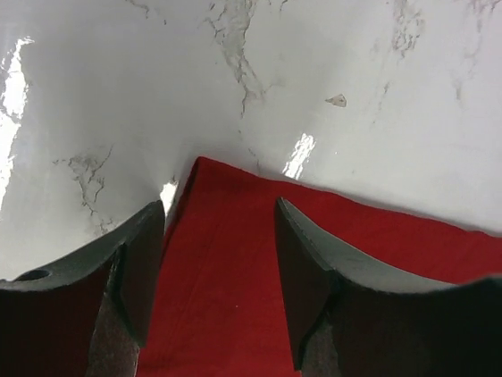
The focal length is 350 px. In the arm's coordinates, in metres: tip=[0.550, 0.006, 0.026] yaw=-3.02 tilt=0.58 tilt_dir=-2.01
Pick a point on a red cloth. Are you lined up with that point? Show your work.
Red cloth: pixel (219, 321)
Where the gripper would land: (211, 198)
Gap right in the image ≈ 0.003 m
Gap up in the image ≈ -0.077 m
Image right, in the arm's axes = (cos(yaw), sin(yaw)) = (cos(-3.02), sin(-3.02)) = (-0.993, -0.121)
Image up, in the arm's axes = (-sin(yaw), cos(yaw)) = (0.121, -0.993)
Move = gap right · image right + gap up · image up = 0.003 · (-0.993, -0.121) + (-0.077) · (0.121, -0.993) = (-0.012, 0.076) m
Target = tip + move = (0.550, 0.006) + (-0.012, 0.076) = (0.538, 0.082) m
Distance to move = √((-0.012)² + 0.076²) = 0.077 m
Lined up (within 0.02 m)? 0.077 ≥ 0.02, so no
